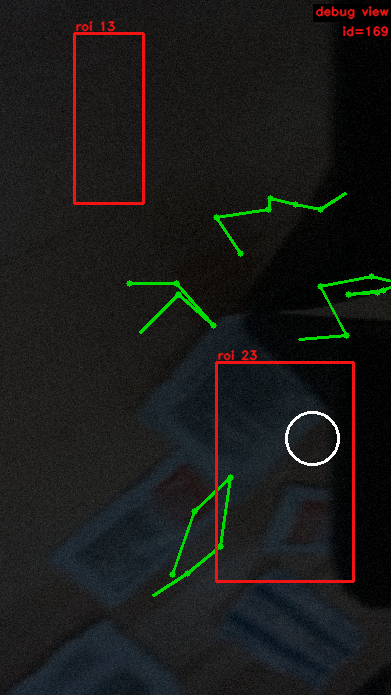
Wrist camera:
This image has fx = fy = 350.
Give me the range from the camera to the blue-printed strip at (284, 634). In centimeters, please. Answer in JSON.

{"estimate_cm": 15.9}

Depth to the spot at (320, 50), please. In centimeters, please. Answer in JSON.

{"estimate_cm": 9.5}

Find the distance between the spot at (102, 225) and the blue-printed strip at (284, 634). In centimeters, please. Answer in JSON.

{"estimate_cm": 18.8}

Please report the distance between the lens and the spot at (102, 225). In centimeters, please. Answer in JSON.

{"estimate_cm": 9.0}

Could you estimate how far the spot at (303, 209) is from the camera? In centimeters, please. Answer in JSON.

{"estimate_cm": 10.7}

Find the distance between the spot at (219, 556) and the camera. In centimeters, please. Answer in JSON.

{"estimate_cm": 13.4}

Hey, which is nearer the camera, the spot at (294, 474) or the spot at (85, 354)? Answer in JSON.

{"estimate": "spot at (85, 354)"}

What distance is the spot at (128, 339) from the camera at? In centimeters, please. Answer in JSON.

{"estimate_cm": 10.0}

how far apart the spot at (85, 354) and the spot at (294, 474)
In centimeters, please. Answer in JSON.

{"estimate_cm": 9.1}

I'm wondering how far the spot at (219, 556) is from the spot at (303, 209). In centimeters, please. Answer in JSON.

{"estimate_cm": 12.7}

